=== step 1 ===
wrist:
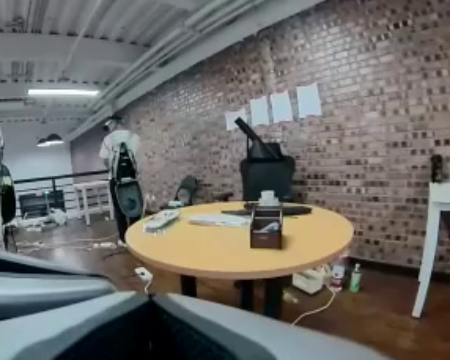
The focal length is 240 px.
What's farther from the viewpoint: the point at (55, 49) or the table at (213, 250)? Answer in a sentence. Of the point at (55, 49) and the table at (213, 250), the camera is farther from the point at (55, 49).
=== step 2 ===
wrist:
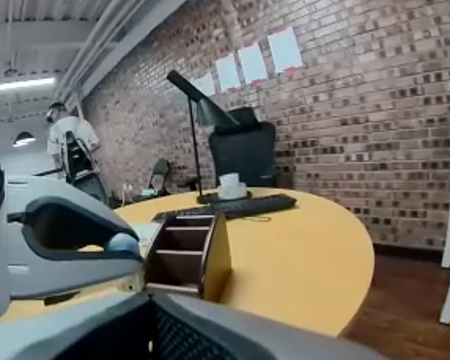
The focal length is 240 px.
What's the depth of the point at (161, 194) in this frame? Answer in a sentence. The z-distance from the camera to the point at (161, 194) is 9.1 feet.
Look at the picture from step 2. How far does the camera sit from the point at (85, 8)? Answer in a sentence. The camera is separated from the point at (85, 8) by 7.5 feet.
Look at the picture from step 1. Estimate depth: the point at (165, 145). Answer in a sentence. Looking through the camera, the point at (165, 145) is about 12.5 feet away.
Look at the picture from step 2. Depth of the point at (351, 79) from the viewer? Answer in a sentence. Looking through the camera, the point at (351, 79) is about 4.9 feet away.
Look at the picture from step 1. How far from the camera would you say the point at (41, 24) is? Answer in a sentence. Seen from the camera, the point at (41, 24) lies at a depth of 6.7 feet.
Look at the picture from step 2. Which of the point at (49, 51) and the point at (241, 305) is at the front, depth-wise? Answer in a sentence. Measured from the camera, the closer of the point at (49, 51) and the point at (241, 305) is the point at (241, 305).
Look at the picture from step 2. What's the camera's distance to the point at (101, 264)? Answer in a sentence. From where the picture was taken, the point at (101, 264) is about 0.5 feet away.
